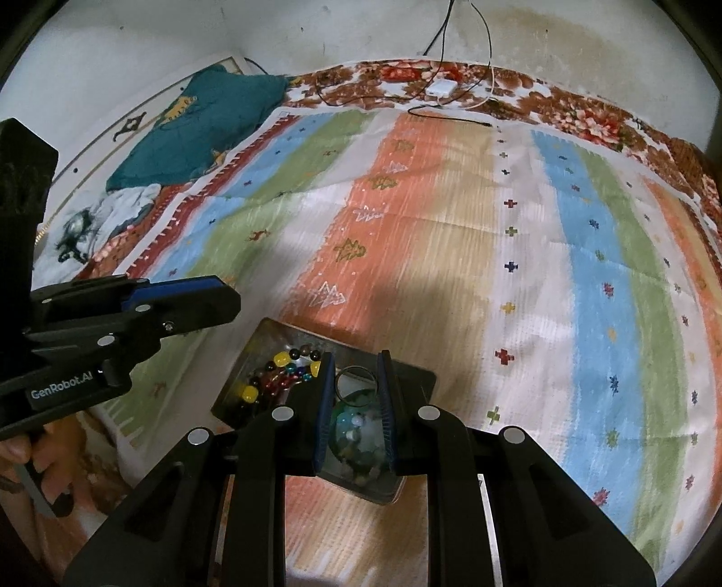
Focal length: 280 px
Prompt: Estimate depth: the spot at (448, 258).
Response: approx. 30.4cm

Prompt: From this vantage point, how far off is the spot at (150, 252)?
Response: approx. 40.2cm

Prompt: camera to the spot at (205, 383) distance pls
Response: approx. 24.7cm

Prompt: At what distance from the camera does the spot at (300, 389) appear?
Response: approx. 9.4cm

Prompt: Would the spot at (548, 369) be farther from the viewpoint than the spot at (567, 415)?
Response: yes

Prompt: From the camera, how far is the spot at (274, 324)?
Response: approx. 21.1cm

